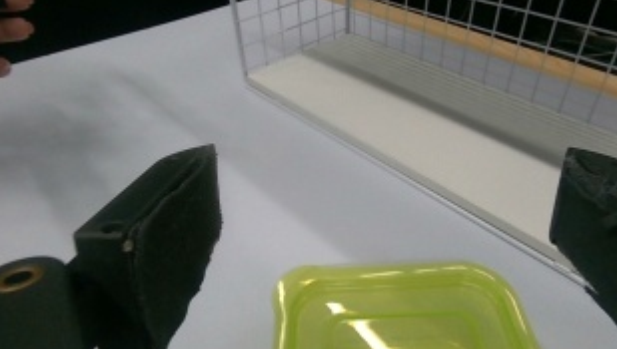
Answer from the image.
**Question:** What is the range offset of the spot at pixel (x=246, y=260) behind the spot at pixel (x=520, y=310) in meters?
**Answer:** roughly 0.057 m

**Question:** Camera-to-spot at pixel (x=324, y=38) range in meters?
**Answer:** roughly 0.512 m

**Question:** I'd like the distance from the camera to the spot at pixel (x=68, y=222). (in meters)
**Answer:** roughly 0.322 m

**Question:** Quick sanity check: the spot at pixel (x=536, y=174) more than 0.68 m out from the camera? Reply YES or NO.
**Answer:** NO

